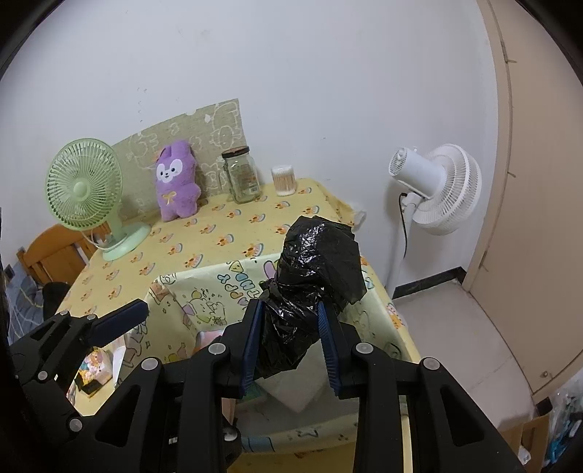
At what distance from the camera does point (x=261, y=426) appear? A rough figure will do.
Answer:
152 mm
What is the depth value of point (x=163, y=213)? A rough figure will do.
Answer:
560 mm
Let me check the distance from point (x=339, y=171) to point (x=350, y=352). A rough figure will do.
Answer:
670 mm
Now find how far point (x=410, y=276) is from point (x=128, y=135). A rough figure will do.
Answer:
1315 mm
